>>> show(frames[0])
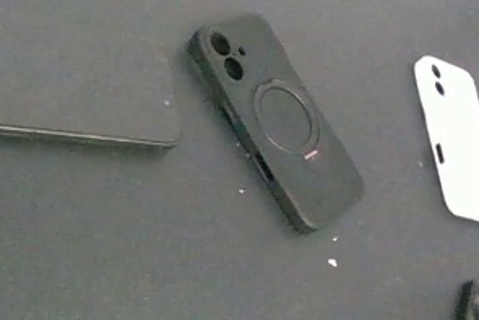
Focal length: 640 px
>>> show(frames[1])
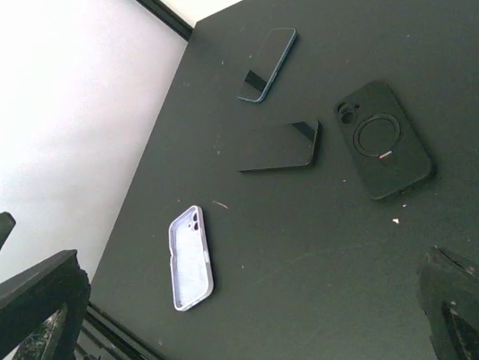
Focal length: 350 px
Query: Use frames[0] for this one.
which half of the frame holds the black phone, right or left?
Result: right
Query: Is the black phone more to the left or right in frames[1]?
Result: right
